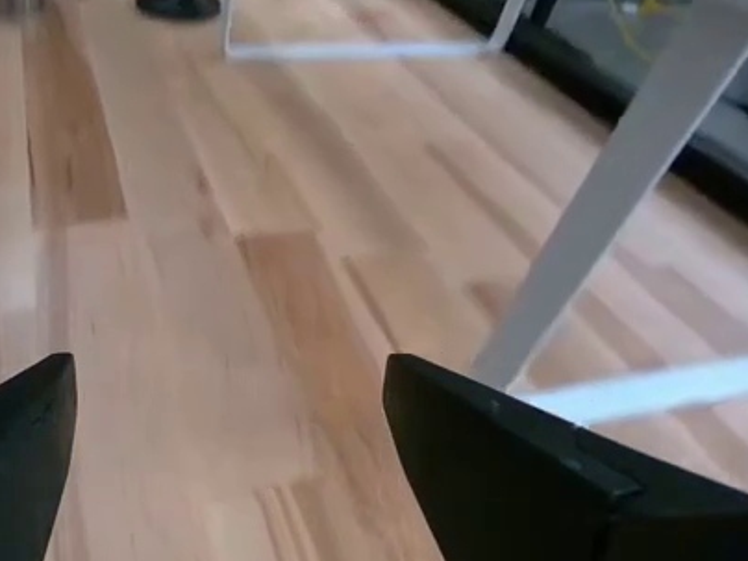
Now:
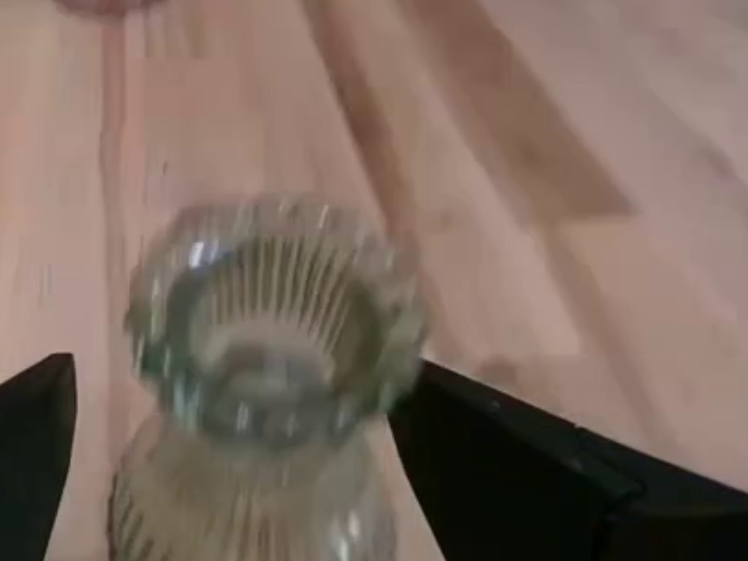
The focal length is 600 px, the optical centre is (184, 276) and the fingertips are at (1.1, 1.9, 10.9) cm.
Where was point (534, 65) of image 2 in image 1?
[108, 121]
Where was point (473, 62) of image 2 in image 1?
[64, 116]
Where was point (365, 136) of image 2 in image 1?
out of view
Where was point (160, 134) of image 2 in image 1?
out of view
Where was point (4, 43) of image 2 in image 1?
out of view
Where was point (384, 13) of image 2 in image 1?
[14, 83]
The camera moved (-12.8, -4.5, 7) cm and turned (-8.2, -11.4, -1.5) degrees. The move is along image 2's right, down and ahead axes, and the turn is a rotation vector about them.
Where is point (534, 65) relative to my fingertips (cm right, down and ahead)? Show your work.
Same point in image 1: (108, 121)
Lens distortion: small
Corrected for the turn = (108, 121) rotated by (8.2, 11.4, 1.5) degrees = (233, 26)
Shift in x = 233 - 534 = -301 px
Pixels from centre = 233 - 184 = 49 px
Depth = (focal length * move right - pixels from centre * move ahead) / shift = (600 * (-12.8) - 49 * 7) / (-301) = (-7680 - 343) / (-301) = -8023 / (-301) = 26.7 cm
Right of the camera ≈ 15.8 cm
Down from the camera ≈ -9.5 cm
From the fingertips = (right, down, depth) - fingertips = (15.8, -9.5, 26.7) - (1.1, 1.9, 10.9) = (14.7, -11.4, 15.8) cm
Between the fingers? no
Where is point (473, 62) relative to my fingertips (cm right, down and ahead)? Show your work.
Same point in image 1: (64, 116)
Lens distortion: small
Corrected for the turn = (64, 116) rotated by (8.2, 11.4, 1.5) degrees = (188, 22)
Shift in x = 188 - 473 = -285 px
Pixels from centre = 188 - 184 = 4 px
Depth = (focal length * move right - pixels from centre * move ahead) / shift = (600 * (-12.8) - 4 * 7) / (-285) = (-7680 - 28) / (-285) = -7708 / (-285) = 27.0 cm
Right of the camera ≈ 13.2 cm
Down from the camera ≈ -9.8 cm
From the fingertips = (right, down, depth) - fingertips = (13.2, -9.8, 27.0) - (1.1, 1.9, 10.9) = (12.1, -11.7, 16.1) cm
Between the fingers? no
